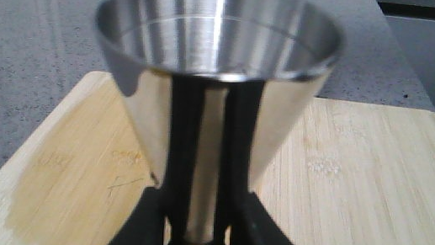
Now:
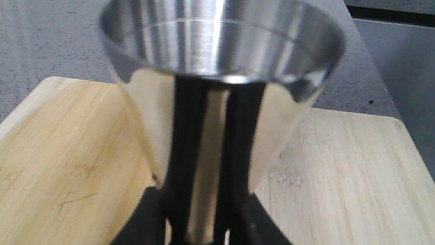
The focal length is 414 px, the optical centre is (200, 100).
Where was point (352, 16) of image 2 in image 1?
[385, 13]
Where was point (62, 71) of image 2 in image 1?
[102, 67]
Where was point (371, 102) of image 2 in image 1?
[406, 96]
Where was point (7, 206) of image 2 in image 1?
[61, 189]
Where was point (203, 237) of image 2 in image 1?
moved
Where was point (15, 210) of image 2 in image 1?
[69, 193]
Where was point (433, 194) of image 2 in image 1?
out of view
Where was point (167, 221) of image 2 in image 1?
on the gripper
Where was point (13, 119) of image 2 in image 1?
[61, 110]
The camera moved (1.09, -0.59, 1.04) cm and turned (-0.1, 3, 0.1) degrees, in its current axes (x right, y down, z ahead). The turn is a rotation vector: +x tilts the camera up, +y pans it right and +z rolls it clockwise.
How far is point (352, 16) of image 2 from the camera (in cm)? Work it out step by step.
In image 1: (385, 13)
Lens distortion: small
Corrected for the turn = (385, 13) rotated by (0.1, -3, -0.1) degrees = (359, 14)
Shift in x = 359 - 352 = 7 px, too small to triangulate
Estimated depth ~ 77.1 cm
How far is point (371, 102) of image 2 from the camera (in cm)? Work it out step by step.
In image 1: (406, 96)
Lens distortion: small
Corrected for the turn = (406, 96) rotated by (0.1, -3, -0.1) degrees = (380, 95)
Shift in x = 380 - 371 = 9 px, too small to triangulate
Estimated depth ~ 37.5 cm
